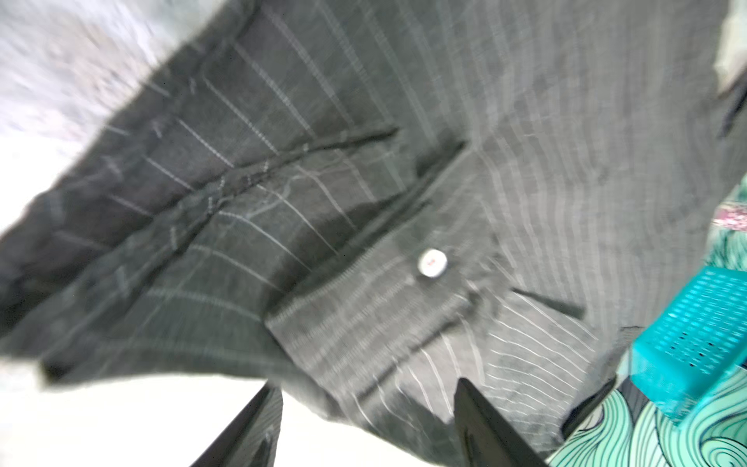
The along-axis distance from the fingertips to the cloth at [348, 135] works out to 3.4 centimetres.
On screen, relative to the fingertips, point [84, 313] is higher.
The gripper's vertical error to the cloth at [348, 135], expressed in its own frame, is 7.7 centimetres up.
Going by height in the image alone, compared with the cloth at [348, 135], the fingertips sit lower.
